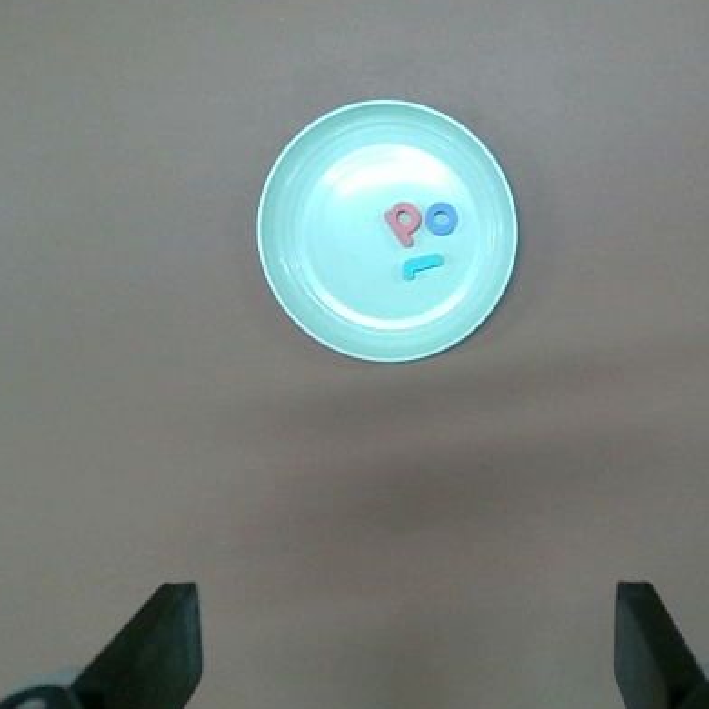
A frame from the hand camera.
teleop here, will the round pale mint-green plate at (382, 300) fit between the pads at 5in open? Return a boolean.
false
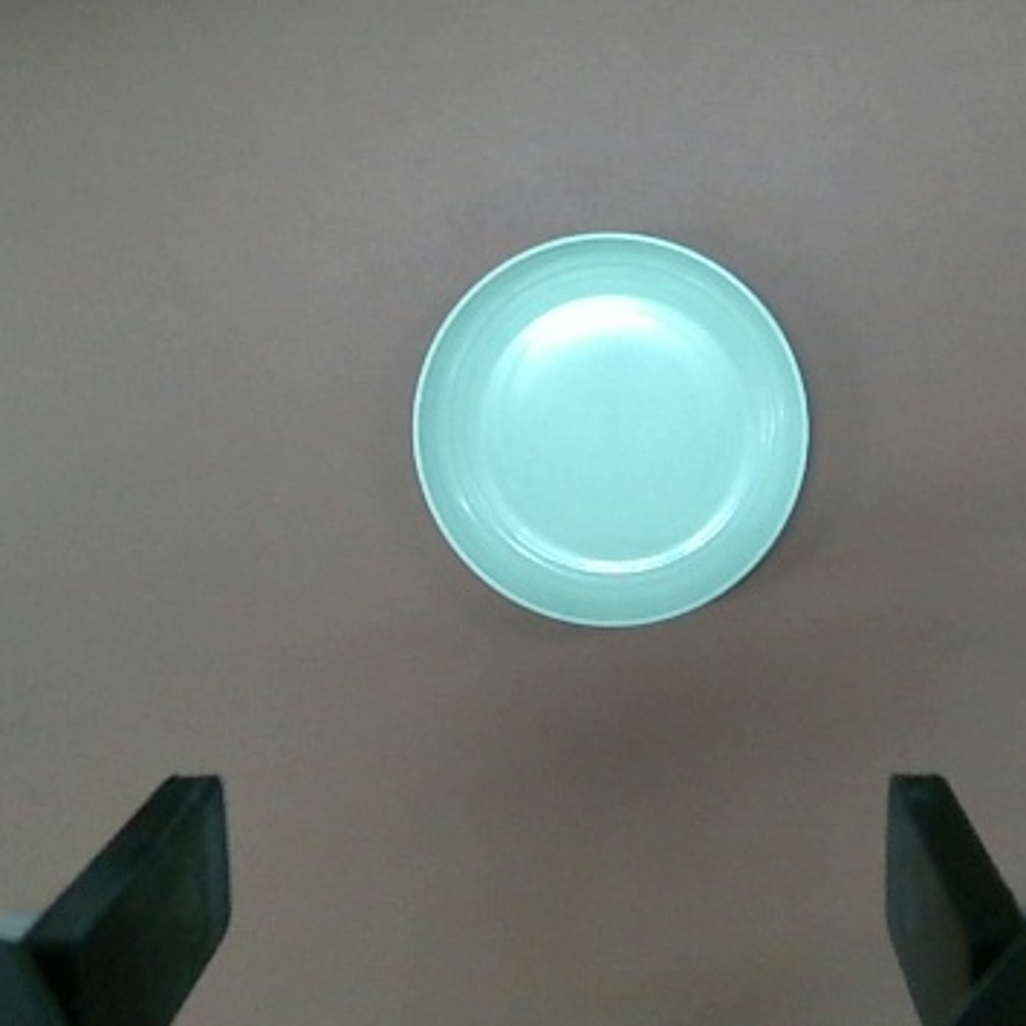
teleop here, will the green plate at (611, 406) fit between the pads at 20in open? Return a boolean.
true
